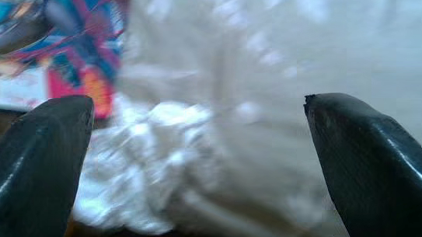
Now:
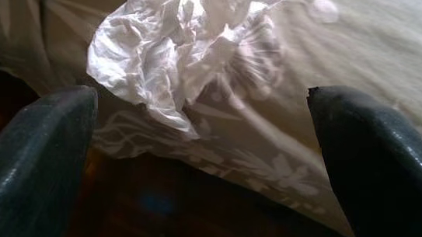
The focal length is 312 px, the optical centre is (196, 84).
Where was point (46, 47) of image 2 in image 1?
hidden
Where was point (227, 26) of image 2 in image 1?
[173, 145]
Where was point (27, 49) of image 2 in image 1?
hidden
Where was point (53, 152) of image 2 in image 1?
on the gripper
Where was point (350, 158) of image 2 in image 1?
on the gripper
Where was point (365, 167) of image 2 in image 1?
on the gripper
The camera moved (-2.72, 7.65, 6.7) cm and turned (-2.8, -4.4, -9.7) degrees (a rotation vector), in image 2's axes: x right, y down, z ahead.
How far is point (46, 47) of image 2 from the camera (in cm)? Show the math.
Match in image 1: hidden, so can't triangulate
Estimated depth: about 24.4 cm
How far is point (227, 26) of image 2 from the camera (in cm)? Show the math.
Match in image 1: (173, 145)
Lens distortion: small
Without the rotation = (173, 145) rotated by (2.8, 4.4, 9.7) degrees = (188, 127)
Disparity in y = 127 - 26 = 101 px
Pixels from centre = 127 - 84 = 43 px
Depth = (focal length * move down - pixels from centre * move ahead) / disparity = (312 * 7.65 - 43 * 6.7) / 101 = (2386.8 - 288.1) / 101 = 2098.7 / 101 = 20.8 cm
